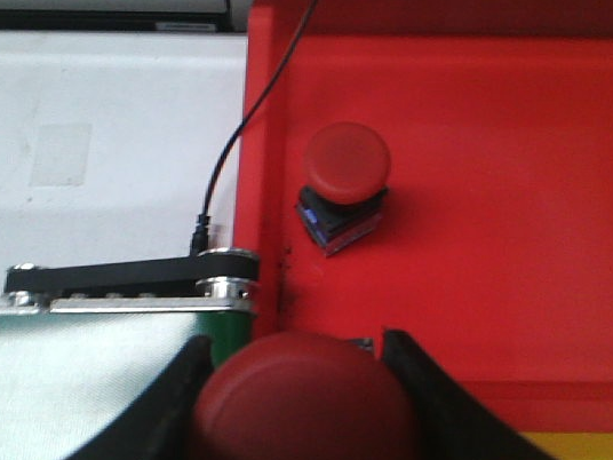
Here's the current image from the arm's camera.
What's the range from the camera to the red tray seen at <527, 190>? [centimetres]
32.1 cm
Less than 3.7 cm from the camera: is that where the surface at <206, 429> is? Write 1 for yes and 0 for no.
0
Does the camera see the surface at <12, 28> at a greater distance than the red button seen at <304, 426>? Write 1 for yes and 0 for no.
1
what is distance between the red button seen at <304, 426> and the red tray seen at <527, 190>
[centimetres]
27.1 cm
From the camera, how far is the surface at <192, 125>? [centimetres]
33.7 cm
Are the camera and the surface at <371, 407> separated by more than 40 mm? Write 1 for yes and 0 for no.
1
